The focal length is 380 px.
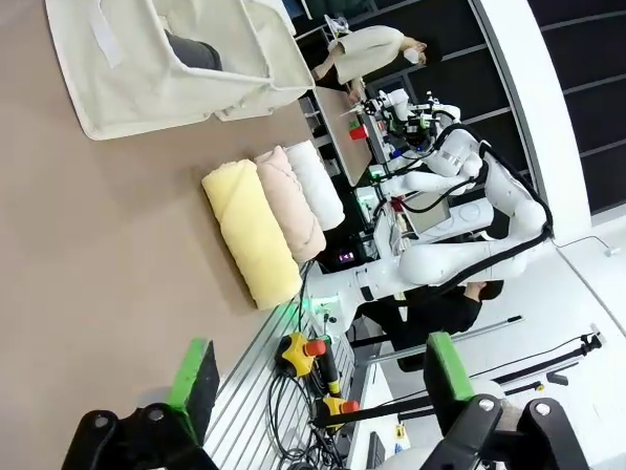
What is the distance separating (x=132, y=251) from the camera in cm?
37.0

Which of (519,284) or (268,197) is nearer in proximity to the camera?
(268,197)

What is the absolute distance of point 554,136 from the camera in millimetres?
3598

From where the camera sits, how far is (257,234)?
0.52 meters

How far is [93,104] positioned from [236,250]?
27.5 centimetres

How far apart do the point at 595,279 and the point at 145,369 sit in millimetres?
3898

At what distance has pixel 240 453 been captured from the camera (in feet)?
1.98

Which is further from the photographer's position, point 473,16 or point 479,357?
point 473,16

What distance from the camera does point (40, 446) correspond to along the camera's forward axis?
200mm

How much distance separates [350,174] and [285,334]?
1.27 metres

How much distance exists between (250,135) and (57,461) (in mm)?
645

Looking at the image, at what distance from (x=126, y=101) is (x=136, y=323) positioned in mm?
222

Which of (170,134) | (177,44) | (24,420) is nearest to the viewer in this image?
(24,420)

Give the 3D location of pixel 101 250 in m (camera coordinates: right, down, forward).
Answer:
(-0.205, 0.014, 0.330)

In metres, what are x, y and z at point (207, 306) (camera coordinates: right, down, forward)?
(-0.132, 0.089, 0.457)

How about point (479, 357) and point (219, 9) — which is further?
point (479, 357)

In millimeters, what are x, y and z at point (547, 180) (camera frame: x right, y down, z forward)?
(2675, -624, 3738)

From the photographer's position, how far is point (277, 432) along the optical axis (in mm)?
716

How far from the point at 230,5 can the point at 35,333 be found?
53.6cm

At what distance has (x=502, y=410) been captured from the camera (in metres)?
0.09

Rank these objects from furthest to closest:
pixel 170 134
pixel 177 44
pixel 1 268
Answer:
pixel 170 134
pixel 177 44
pixel 1 268

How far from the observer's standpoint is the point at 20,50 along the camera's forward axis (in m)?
0.27

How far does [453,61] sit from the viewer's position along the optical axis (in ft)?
12.65
